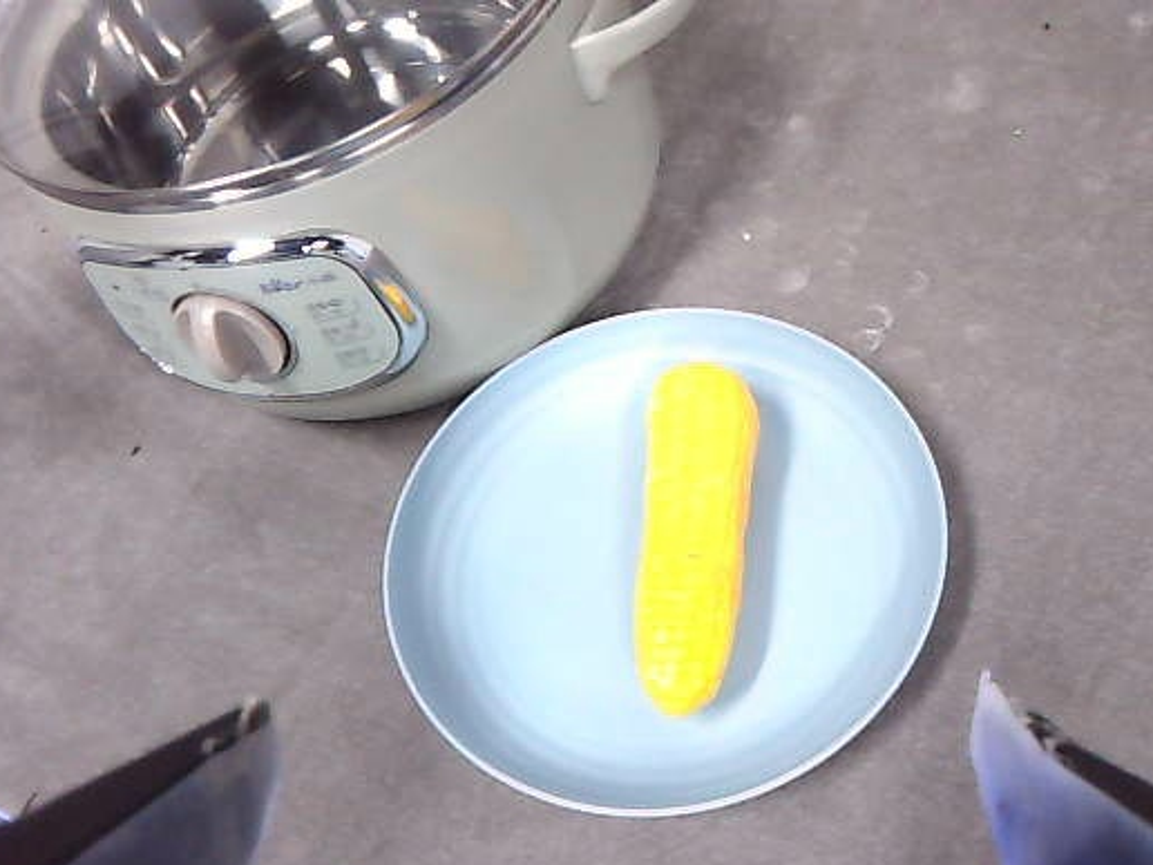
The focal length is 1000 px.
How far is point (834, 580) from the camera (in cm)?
35.2
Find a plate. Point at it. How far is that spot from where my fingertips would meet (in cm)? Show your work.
Where the fingertips would meet: at (633, 727), depth ≈ 13.4 cm
Plate: at (506, 580), depth ≈ 37.8 cm
Forward = object depth - fingertip depth = 37.8 - 13.4 = 24.4 cm
Right of the fingertips ≈ -4.8 cm
Down from the fingertips ≈ -0.8 cm
Distance = √(forward² + right² + down²) = √(24.4² + (-4.8)² + (-0.8)²) = 24.9 cm
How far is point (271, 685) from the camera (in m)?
0.383
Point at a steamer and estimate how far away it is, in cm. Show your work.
Pixel: (459, 246)
Opposite edges: (54, 211), (646, 211)
Apparent size = 646 - 54 = 592 px
Real size ≈ 21.6 cm
Distance from the camera = focal length · real size / apparent size = 1000 · 21.6 / 592 = 36.5 cm
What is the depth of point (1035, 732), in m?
0.121
